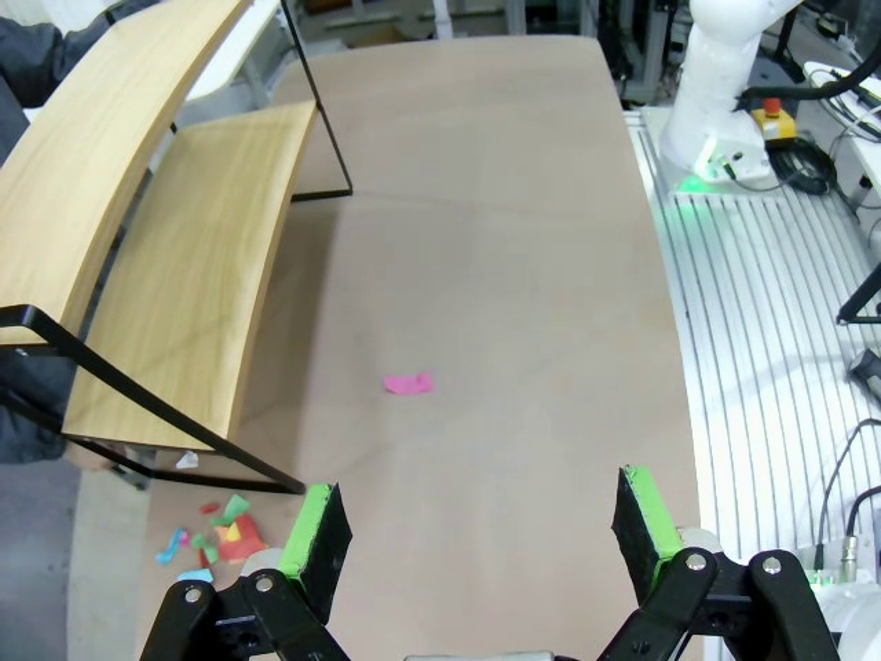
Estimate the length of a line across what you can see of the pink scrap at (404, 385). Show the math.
True size ≈ 5.1 cm
Edge pixels: (384, 387), (432, 383)
Size in the image = sqrt((432 - 384)^2 + (387 - 383)^2) = 48 px
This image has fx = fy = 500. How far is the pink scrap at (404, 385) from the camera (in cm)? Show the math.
Depth = focal length * true size / size in the image = 500 * 5.1 / 48 = 53.1 cm
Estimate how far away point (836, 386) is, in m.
0.588
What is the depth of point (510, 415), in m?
0.495
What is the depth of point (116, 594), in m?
1.246
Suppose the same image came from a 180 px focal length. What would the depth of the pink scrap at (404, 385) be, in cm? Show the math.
Depth = focal length * true size / size in the image = 180 * 5.1 / 48 = 19.1 cm
